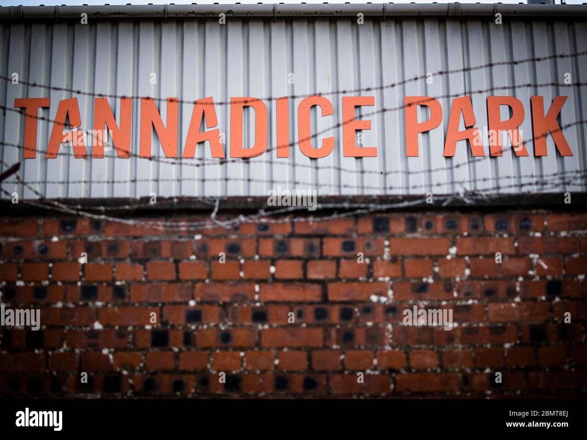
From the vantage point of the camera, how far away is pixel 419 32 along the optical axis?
3.37m

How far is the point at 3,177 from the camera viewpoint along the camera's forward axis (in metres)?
3.15

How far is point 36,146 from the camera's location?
128 inches

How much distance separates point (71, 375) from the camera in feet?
9.72

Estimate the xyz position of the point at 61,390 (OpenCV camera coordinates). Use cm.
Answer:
(-170, 125, 297)

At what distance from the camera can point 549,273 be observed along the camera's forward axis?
3.01 m

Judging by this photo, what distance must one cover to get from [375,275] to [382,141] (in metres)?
1.07

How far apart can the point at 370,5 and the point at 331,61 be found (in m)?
0.55

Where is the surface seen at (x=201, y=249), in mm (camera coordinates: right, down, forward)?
(-684, 220, 3021)

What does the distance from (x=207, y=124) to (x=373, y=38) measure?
153 cm

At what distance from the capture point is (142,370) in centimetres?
295

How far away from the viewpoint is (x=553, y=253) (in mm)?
3023

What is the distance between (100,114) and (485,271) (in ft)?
10.5

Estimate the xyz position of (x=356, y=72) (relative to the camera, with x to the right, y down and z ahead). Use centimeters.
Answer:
(52, -120, 333)

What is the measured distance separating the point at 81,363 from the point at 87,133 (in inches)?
69.4

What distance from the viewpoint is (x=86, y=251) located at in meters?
3.01

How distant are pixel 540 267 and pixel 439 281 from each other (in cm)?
76

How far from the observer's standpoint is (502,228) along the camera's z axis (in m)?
3.05
